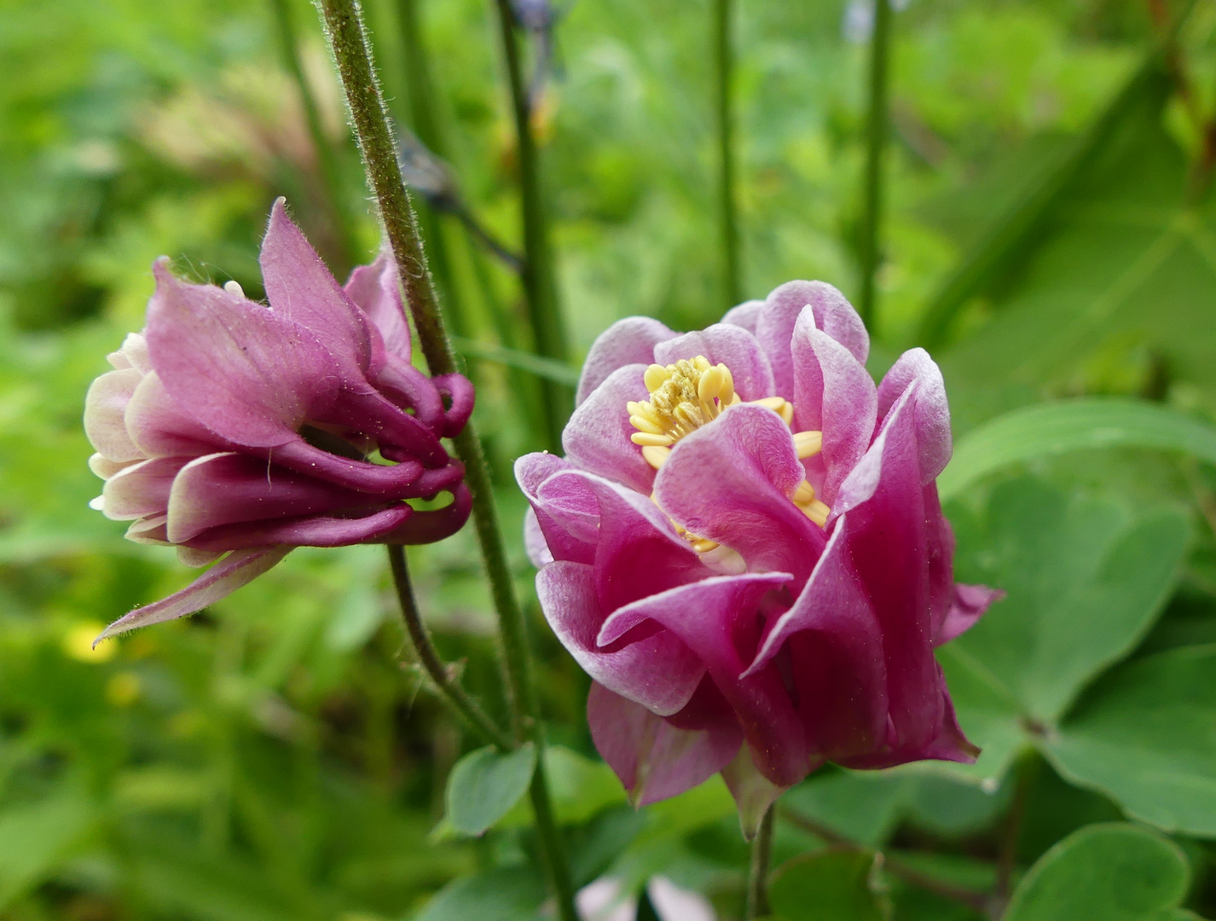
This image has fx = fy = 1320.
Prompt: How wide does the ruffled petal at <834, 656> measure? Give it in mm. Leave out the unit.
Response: 12

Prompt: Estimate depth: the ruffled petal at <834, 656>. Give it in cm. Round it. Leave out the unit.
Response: 12

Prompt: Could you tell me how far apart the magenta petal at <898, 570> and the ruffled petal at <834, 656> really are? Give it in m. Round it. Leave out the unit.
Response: 0.01

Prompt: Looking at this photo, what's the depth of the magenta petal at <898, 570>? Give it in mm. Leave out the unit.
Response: 116

